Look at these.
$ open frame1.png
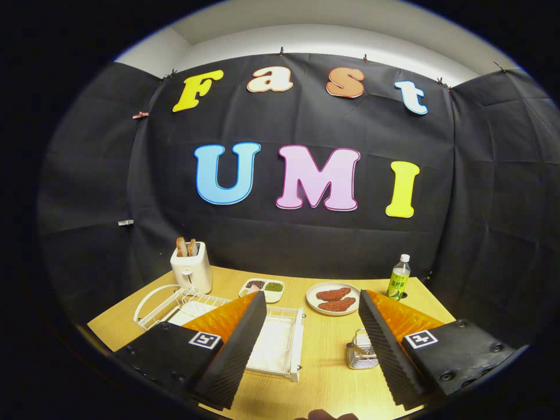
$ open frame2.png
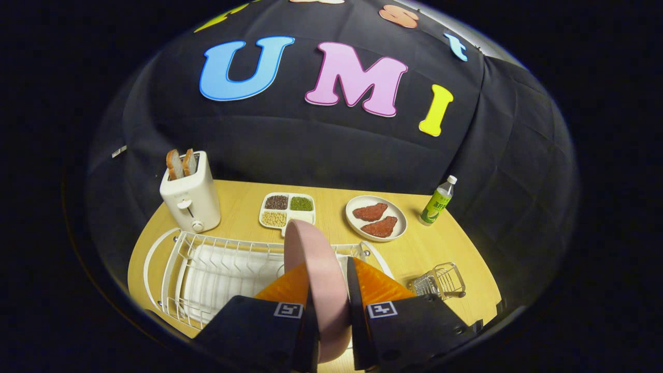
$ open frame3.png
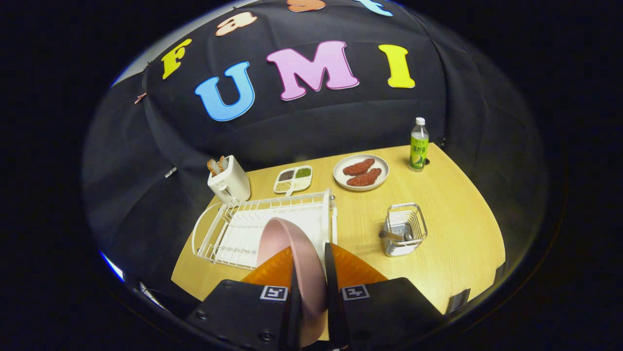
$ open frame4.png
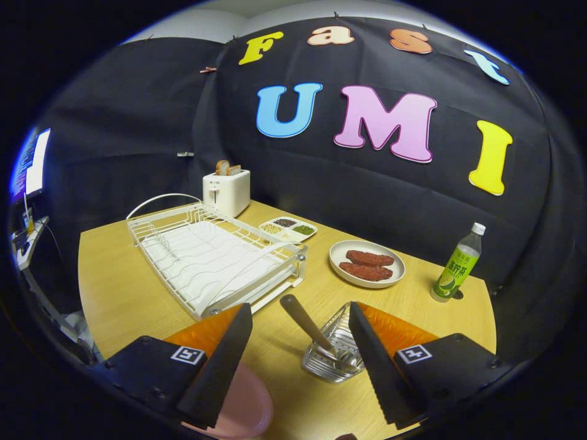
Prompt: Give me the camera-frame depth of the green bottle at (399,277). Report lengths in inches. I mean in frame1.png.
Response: ~18.8 inches.

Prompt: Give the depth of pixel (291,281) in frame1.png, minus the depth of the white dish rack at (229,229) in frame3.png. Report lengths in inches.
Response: 10.0 inches.

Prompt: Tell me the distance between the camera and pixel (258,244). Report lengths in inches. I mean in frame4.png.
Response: ~20.3 inches.

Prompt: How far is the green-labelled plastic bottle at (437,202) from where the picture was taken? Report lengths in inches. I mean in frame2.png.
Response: ~18.5 inches.

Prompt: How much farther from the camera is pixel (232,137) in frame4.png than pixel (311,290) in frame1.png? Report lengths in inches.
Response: 10.6 inches.

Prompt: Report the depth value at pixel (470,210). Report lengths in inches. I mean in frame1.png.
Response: ~23.9 inches.

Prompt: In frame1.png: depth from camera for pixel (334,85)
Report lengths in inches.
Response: ~28.8 inches.

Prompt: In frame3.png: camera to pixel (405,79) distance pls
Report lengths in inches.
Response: ~19.9 inches.

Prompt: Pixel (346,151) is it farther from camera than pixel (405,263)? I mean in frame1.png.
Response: Yes.

